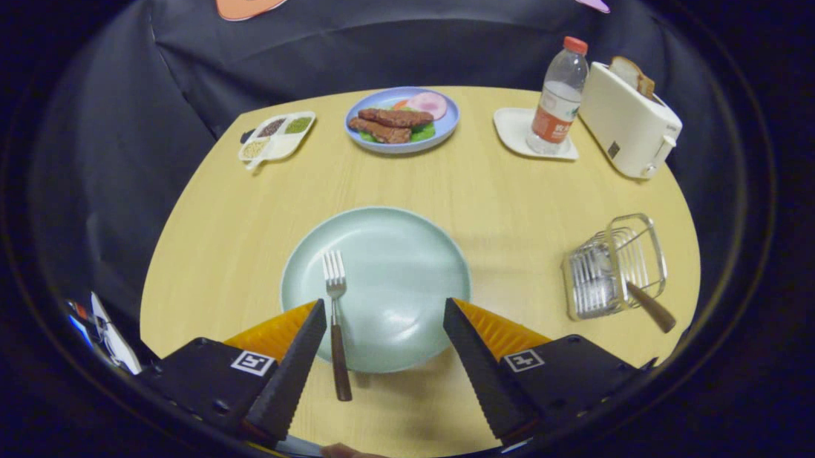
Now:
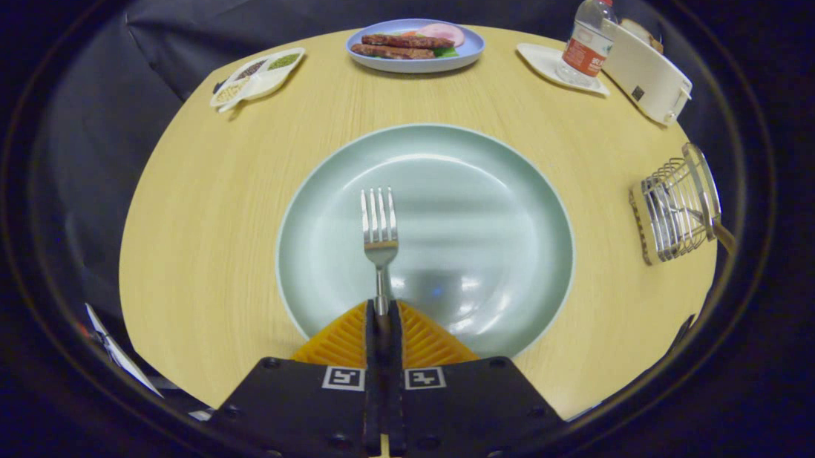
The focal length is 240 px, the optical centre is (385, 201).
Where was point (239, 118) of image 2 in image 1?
[260, 175]
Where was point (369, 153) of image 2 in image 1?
[343, 226]
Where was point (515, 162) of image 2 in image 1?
[442, 238]
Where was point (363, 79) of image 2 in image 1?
[354, 155]
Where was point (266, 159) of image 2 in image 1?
[278, 217]
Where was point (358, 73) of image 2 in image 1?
[352, 150]
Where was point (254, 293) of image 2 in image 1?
[262, 306]
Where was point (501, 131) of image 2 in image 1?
[448, 208]
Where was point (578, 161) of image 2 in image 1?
[514, 231]
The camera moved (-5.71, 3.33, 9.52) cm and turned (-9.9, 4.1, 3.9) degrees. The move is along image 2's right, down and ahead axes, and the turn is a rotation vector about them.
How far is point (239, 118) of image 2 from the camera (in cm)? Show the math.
Same point in image 1: (260, 175)
Lens distortion: too large to triangulate
Depth: about 27.6 cm
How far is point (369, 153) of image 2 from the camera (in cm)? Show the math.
Same point in image 1: (343, 226)
Lens distortion: too large to triangulate
Depth: about 18.8 cm
